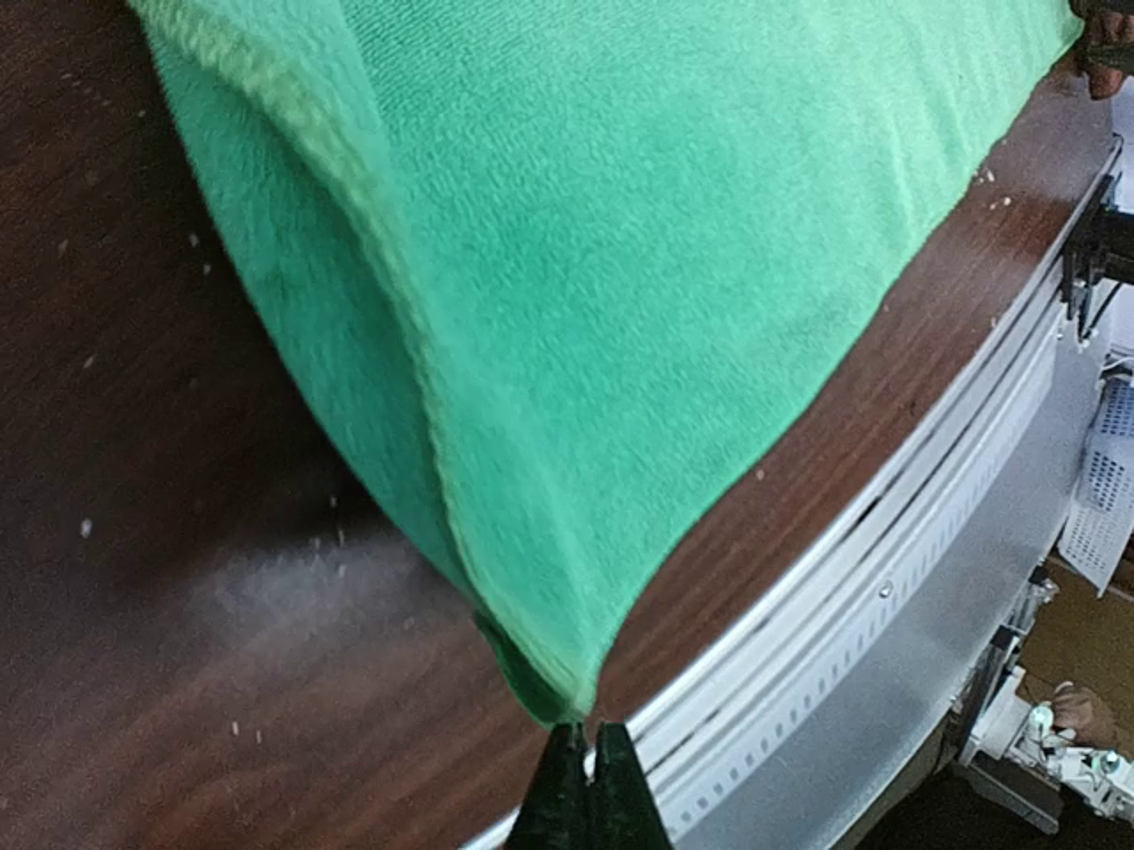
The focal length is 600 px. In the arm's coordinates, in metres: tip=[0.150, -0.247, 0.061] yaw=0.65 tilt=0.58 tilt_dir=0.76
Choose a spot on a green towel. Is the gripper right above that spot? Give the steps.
Green towel: at (560, 248)
Going straight down, the gripper lands at: (508, 655)
Error right in the picture ≈ 0.027 m
Error up in the picture ≈ 0.077 m
Picture right, in the arm's axes = (cos(yaw), sin(yaw)) = (cos(0.65), sin(0.65)) = (0.796, 0.605)
Picture up, in the arm's axes = (-sin(yaw), cos(yaw)) = (-0.605, 0.796)
Move = error right * picture right + error up * picture up = 0.027 * (0.796, 0.605) + 0.077 * (-0.605, 0.796) = (-0.025, 0.078) m
Target = tip + move = (0.150, -0.247) + (-0.025, 0.078) = (0.125, -0.169) m
Distance to move = sqrt((-0.025)^2 + 0.078^2) = 0.082 m
Lined up (within 0.02 m)? 0.082 >= 0.02, so no
